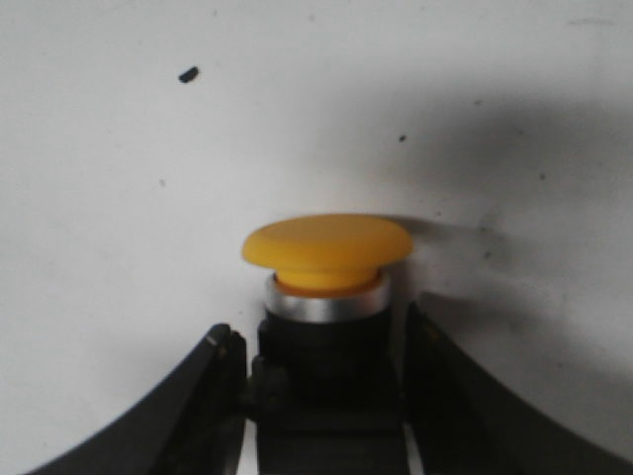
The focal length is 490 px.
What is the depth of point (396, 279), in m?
0.127
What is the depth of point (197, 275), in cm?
13.9
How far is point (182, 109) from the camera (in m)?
0.132
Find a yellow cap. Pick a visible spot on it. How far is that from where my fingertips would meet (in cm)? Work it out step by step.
Where the fingertips would meet: at (325, 359), depth ≈ 11.7 cm
Yellow cap: at (321, 254), depth ≈ 9.7 cm
Forward = object depth - fingertip depth = 9.7 - 11.7 = -2.0 cm
Right of the fingertips ≈ -0.1 cm
Down from the fingertips ≈ -2.6 cm
Total distance = √(forward² + right² + down²) = √((-2.0)² + (-0.1)² + (-2.6)²) = 3.3 cm
